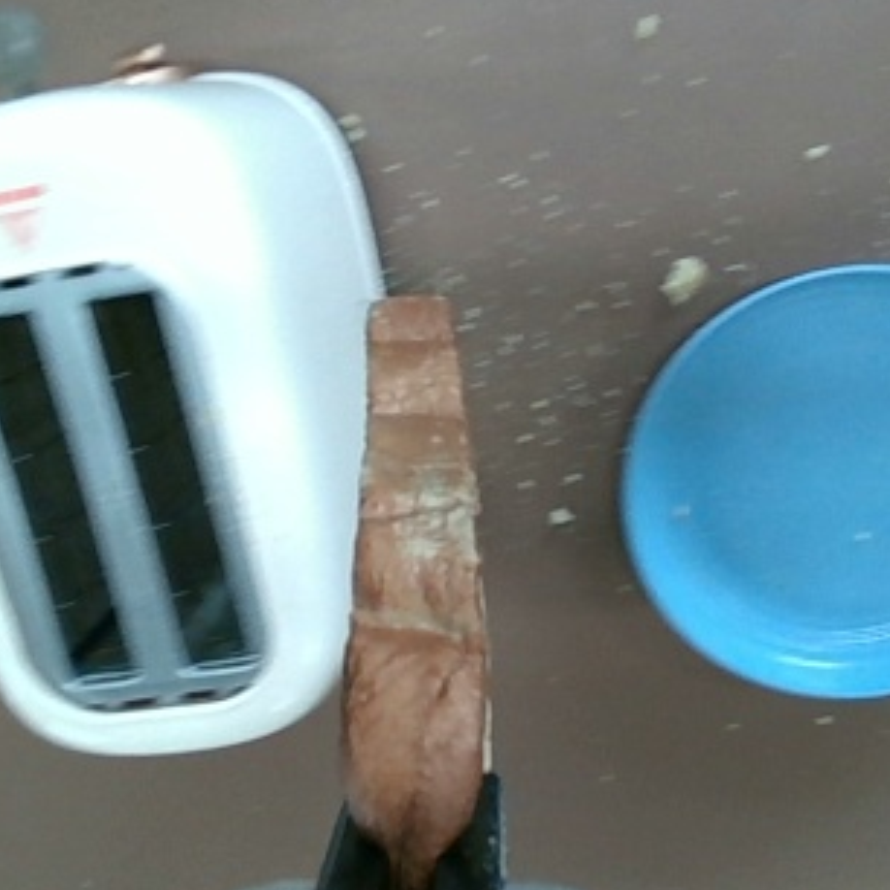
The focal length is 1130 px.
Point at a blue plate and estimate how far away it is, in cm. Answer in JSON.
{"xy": [862, 481], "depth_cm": 49.8}
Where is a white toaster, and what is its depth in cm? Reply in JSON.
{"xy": [149, 254], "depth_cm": 33.2}
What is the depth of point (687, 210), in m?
0.476
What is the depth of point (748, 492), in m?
0.504
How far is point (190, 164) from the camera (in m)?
0.330
